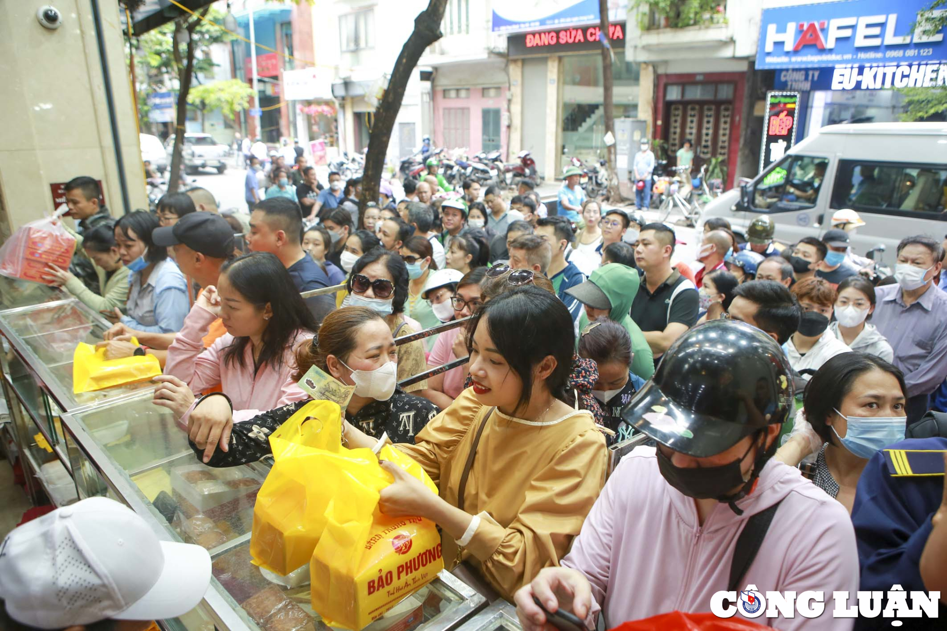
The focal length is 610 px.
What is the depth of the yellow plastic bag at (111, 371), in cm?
258.2
